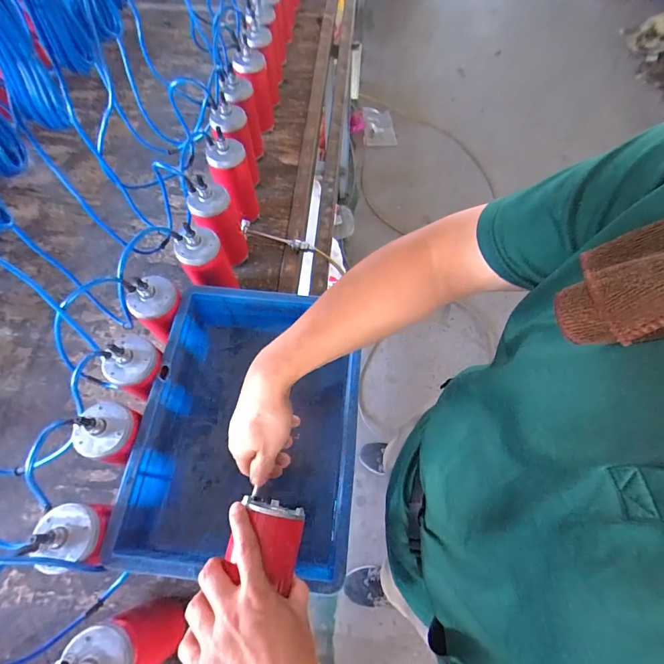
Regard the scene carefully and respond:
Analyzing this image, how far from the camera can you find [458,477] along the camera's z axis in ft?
1.213

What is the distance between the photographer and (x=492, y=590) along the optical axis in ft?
0.940

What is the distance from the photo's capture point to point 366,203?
1820 millimetres

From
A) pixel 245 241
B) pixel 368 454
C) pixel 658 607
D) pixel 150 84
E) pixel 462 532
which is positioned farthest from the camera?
pixel 368 454

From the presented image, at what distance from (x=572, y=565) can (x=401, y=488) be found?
258 millimetres

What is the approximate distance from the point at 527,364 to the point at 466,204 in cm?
190.9

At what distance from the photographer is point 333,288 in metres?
0.410

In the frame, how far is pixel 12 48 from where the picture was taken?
44.0 centimetres

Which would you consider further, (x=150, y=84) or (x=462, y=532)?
(x=150, y=84)

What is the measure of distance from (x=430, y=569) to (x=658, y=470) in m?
0.261

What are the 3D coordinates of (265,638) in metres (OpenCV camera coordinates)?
(-0.058, 0.268, 0.330)

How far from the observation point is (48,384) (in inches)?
27.50

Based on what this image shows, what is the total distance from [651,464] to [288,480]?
483mm

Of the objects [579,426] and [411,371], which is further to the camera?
[411,371]

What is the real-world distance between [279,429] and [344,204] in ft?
5.274

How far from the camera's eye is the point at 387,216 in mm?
1852

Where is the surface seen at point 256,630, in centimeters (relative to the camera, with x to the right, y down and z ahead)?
(-6.7, 26.4, 33.4)

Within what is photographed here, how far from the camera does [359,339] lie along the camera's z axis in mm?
418

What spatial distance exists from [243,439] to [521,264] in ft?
1.059

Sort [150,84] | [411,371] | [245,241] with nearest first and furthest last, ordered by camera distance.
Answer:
1. [245,241]
2. [150,84]
3. [411,371]

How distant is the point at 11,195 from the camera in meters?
0.873

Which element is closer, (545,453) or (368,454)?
(545,453)

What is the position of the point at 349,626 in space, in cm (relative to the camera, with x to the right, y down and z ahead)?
(5.2, 90.3, 115.5)
